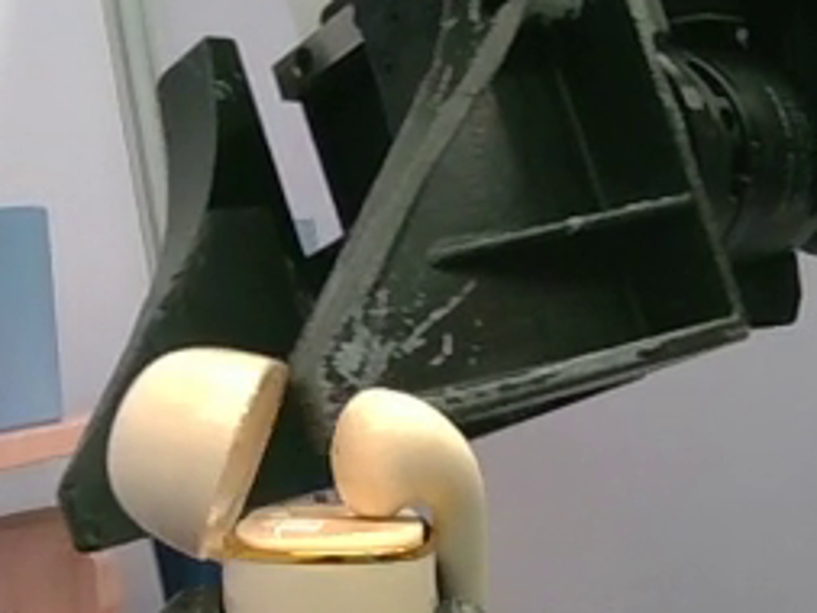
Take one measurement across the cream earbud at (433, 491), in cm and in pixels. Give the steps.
Real size: about 2.0 cm
Endpoints: (340, 418), (485, 532)
Apparent size = sqrt((485 - 340)^2 + (532 - 418)^2) = 184 px
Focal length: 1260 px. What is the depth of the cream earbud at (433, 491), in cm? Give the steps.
Distance from the camera = focal length * real size / apparent size = 1260 * 2.0 / 184 = 13.7 cm
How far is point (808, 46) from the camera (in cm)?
31.0
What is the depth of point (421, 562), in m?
0.127
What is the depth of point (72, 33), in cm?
101.4
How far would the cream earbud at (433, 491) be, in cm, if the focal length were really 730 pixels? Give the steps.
Distance from the camera = focal length * real size / apparent size = 730 * 2.0 / 184 = 7.9 cm
